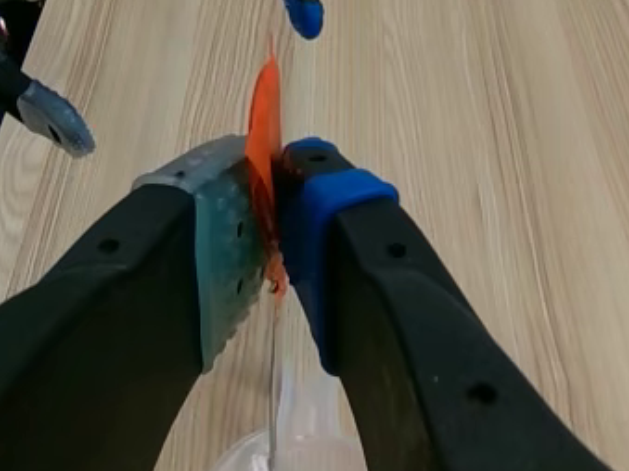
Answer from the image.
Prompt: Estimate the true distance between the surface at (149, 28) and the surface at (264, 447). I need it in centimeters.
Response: It comes to 34.0 centimeters.

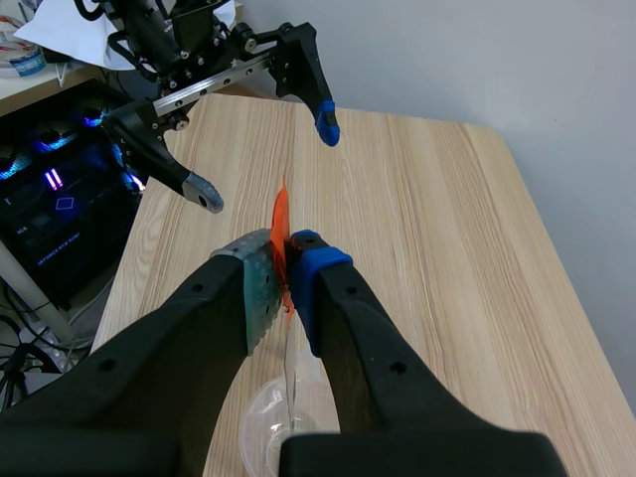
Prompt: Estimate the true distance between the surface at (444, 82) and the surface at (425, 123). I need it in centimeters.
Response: It comes to 8.9 centimeters.

